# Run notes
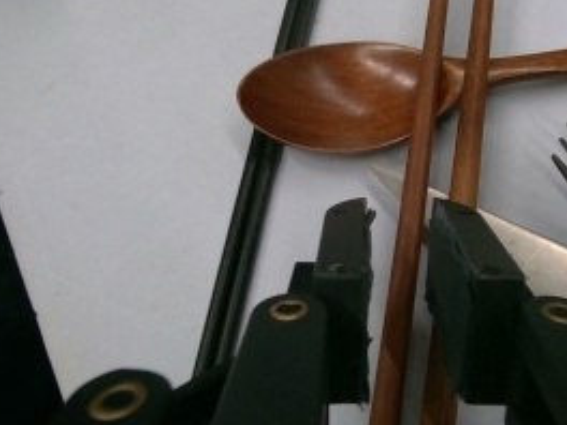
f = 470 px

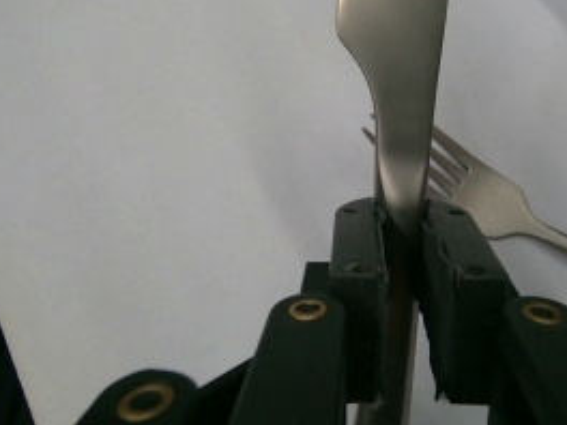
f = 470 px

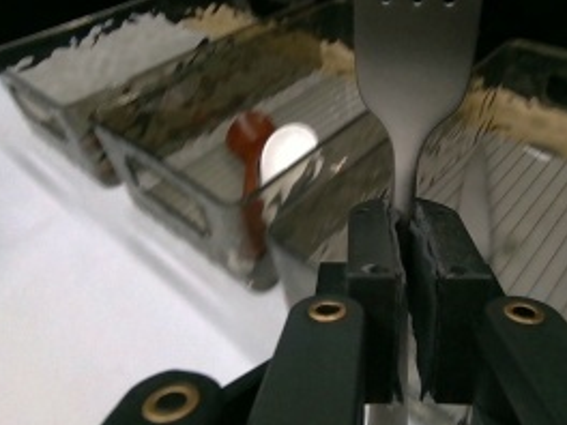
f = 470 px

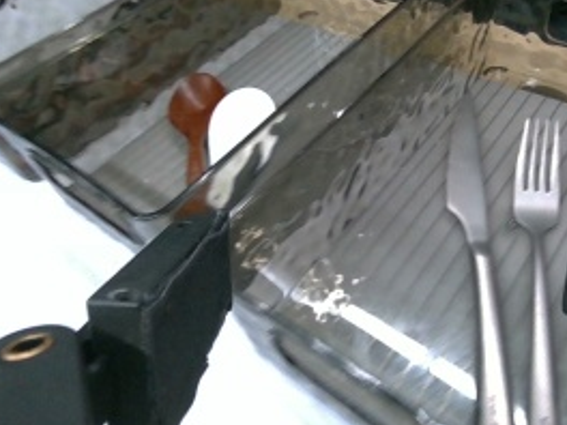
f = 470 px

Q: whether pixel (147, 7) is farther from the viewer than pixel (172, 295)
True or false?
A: True
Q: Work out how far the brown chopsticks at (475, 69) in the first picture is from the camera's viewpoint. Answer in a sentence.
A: Along the camera's viewing axis, the brown chopsticks at (475, 69) in the first picture is 0.133 m out.
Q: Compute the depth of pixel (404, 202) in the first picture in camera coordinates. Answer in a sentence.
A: Seen from the camera, pixel (404, 202) in the first picture lies at a depth of 0.107 m.
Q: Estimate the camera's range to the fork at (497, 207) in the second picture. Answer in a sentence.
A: The z-distance from the camera to the fork at (497, 207) in the second picture is 0.149 m.
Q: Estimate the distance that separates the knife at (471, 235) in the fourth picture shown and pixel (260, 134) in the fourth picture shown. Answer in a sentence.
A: The knife at (471, 235) in the fourth picture shown and pixel (260, 134) in the fourth picture shown sit about 0.120 m from each other.
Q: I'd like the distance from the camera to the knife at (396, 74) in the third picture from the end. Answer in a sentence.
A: The knife at (396, 74) in the third picture from the end has a depth from the camera of 0.082 m.
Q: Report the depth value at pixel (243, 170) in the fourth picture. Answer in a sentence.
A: The camera depth at pixel (243, 170) in the fourth picture is 0.211 m.
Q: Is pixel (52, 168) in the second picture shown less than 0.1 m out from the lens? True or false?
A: False
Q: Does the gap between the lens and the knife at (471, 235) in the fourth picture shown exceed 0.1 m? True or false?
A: True
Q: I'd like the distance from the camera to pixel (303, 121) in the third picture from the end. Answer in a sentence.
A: The distance between the lens and pixel (303, 121) in the third picture from the end is 0.175 m.
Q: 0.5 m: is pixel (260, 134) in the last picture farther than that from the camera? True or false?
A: False
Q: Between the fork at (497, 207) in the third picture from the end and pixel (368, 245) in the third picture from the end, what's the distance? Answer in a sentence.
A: distance from the fork at (497, 207) in the third picture from the end to pixel (368, 245) in the third picture from the end is roughly 0.089 m
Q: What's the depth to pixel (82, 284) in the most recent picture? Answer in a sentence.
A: Pixel (82, 284) in the most recent picture is at a depth of 0.275 m.
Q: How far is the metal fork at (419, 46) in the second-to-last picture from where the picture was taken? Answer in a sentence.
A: The camera depth at the metal fork at (419, 46) in the second-to-last picture is 0.090 m.
